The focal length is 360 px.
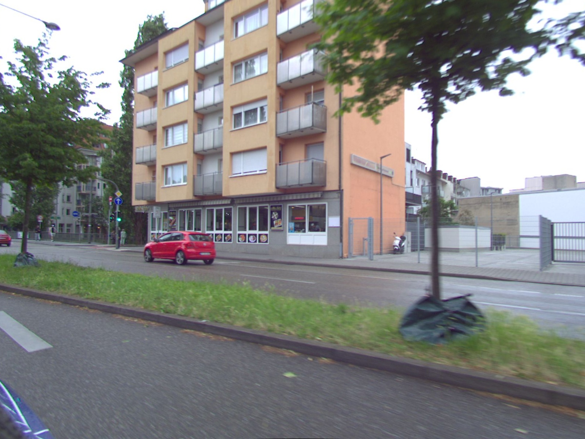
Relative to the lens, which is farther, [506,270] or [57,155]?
[506,270]

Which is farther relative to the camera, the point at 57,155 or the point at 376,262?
the point at 376,262

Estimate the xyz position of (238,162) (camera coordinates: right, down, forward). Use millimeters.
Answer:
(-3424, -3494, 23250)

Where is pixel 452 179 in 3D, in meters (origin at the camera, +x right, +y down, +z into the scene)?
(35.07, -8.51, 79.13)

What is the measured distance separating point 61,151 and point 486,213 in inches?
2611

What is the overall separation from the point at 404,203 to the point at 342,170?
9.25m

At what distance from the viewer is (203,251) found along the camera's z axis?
14860mm

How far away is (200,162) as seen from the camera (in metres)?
26.6

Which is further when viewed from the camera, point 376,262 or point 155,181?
point 155,181

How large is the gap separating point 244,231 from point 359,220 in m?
8.98

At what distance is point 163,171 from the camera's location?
28.3 m

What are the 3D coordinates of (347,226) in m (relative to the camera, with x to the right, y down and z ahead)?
(3.00, 0.38, 19.67)

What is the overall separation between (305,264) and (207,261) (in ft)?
16.3

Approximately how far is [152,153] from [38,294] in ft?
79.6

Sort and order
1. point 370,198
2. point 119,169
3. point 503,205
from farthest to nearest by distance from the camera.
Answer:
point 503,205
point 119,169
point 370,198

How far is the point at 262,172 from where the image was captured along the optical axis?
2189cm

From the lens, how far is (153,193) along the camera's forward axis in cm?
3071

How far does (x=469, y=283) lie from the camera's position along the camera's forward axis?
11281 millimetres

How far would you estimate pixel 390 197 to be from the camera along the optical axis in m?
24.5

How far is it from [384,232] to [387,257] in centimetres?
234

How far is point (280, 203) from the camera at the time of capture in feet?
72.3

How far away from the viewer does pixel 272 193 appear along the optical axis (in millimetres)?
21014

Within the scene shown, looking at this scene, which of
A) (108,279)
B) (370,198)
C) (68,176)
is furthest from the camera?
(370,198)
